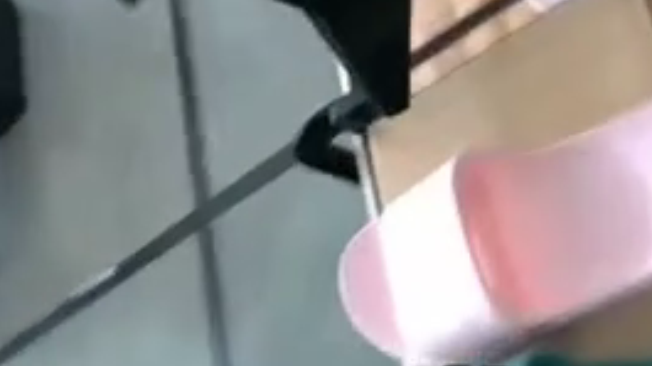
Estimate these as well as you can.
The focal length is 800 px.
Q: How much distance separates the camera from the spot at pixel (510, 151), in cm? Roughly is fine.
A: The spot at pixel (510, 151) is at a depth of 44 cm.
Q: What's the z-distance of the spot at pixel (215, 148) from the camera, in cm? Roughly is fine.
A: The distance between the lens and the spot at pixel (215, 148) is 247 cm.
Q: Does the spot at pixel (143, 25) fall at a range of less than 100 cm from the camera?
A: nope
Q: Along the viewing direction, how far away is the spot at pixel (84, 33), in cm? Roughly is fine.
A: The spot at pixel (84, 33) has a depth from the camera of 329 cm.
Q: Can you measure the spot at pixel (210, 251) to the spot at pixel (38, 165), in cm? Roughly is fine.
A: Taking depth into account, the spot at pixel (210, 251) and the spot at pixel (38, 165) are 128 cm apart.
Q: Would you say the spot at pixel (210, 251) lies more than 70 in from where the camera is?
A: yep
